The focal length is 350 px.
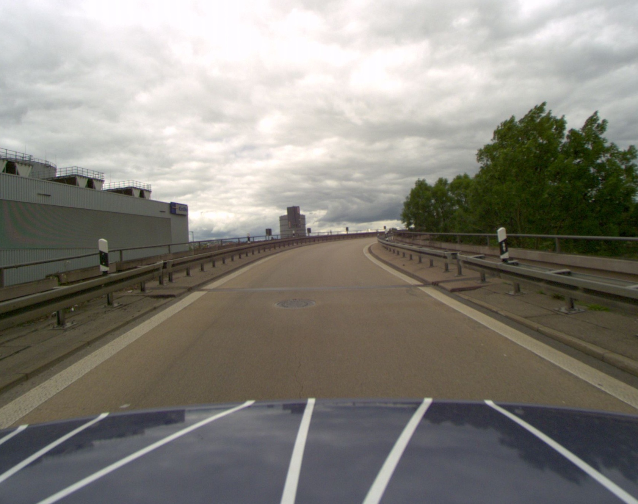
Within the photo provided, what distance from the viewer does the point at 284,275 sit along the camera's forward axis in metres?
12.1

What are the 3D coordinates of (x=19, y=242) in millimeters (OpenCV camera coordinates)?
(-30821, -991, 34956)

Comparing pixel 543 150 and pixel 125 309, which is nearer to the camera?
pixel 125 309

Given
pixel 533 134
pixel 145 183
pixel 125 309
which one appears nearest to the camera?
pixel 125 309

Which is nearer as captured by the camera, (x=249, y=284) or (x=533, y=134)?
(x=249, y=284)

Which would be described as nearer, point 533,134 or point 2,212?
point 533,134

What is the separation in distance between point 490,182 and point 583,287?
891cm

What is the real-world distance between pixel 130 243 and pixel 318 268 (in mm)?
45418

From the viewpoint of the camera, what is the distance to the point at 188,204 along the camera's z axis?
2549 inches

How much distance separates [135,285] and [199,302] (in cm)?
144

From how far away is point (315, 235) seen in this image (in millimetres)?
38412

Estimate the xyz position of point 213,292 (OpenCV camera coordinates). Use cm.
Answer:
(-275, 104, 909)

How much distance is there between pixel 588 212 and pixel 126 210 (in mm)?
53273

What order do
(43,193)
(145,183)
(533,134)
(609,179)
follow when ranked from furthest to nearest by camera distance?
(145,183) → (43,193) → (533,134) → (609,179)

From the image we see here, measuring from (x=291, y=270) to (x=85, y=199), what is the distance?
41498 mm

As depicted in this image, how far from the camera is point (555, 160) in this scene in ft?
41.5

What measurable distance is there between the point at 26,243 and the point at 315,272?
124ft

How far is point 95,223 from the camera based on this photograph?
4417 cm

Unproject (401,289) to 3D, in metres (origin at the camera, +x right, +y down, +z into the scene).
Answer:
(2.15, 0.96, 9.13)

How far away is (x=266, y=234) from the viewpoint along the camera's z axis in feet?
78.6

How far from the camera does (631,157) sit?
11296 mm

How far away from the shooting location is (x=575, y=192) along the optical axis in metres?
11.0

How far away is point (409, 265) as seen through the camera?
13877mm
